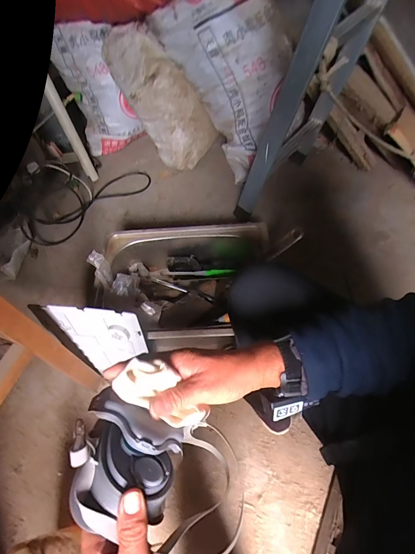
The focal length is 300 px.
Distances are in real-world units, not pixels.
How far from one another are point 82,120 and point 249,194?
995mm

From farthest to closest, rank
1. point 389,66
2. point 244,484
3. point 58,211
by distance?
point 58,211
point 389,66
point 244,484

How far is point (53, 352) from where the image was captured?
679 millimetres

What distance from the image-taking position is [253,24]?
98.1 centimetres

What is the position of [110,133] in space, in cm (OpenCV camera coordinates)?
(-46.3, -68.1, 143.4)

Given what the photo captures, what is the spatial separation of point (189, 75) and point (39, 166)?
0.711 meters

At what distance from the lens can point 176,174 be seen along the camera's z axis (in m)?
1.374

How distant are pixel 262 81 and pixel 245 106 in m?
0.096

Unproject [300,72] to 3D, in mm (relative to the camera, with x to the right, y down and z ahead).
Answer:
(214, -467, 690)

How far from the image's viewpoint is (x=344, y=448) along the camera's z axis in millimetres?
364

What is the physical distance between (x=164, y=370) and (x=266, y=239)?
2.220 feet

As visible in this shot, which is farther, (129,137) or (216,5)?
(129,137)

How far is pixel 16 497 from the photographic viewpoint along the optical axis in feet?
2.459

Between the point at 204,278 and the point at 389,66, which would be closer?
the point at 204,278

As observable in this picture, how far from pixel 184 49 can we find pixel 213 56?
142 millimetres

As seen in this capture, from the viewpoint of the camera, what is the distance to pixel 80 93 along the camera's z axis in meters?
1.339

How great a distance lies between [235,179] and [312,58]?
62.1 centimetres

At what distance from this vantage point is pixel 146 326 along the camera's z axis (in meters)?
0.813

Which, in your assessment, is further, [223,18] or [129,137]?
[129,137]

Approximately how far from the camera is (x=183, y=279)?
973 mm

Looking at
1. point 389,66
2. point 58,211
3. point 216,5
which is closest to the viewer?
point 216,5

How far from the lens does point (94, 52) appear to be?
3.950 feet

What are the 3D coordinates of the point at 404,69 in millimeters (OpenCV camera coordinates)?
(687, -723, 1050)
